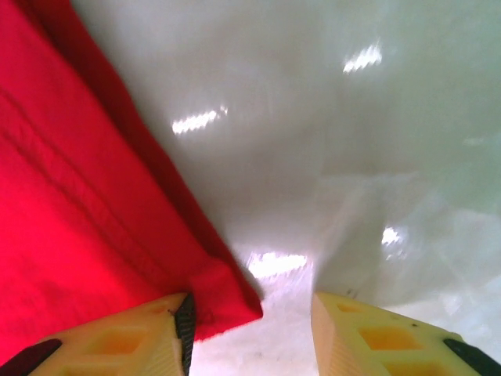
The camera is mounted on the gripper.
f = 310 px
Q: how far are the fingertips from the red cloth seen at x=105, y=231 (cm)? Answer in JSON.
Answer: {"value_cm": 4.8}
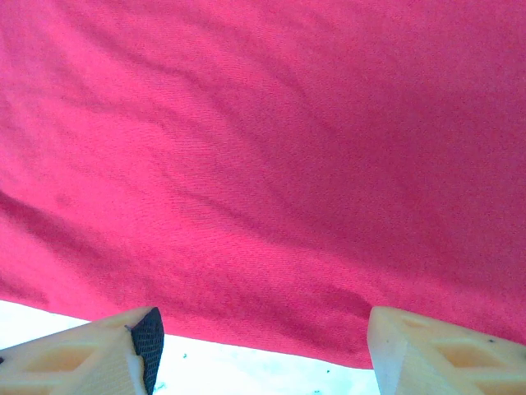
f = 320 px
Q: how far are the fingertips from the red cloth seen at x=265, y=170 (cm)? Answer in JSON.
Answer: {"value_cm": 6.8}
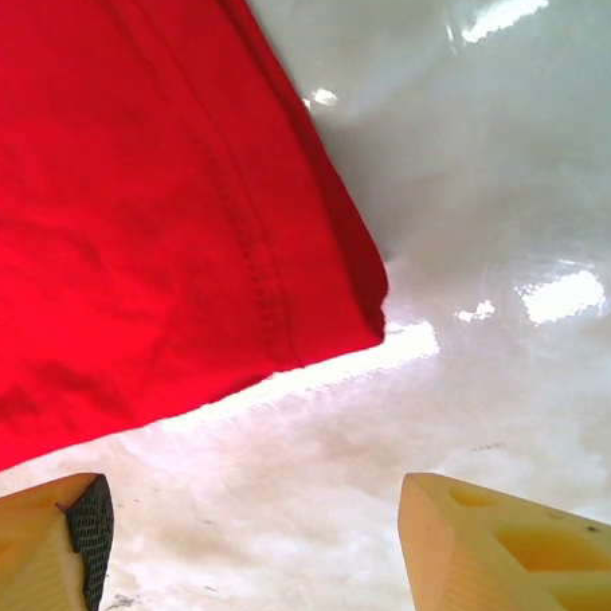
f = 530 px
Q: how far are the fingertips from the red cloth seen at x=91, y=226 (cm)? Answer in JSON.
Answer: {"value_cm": 7.1}
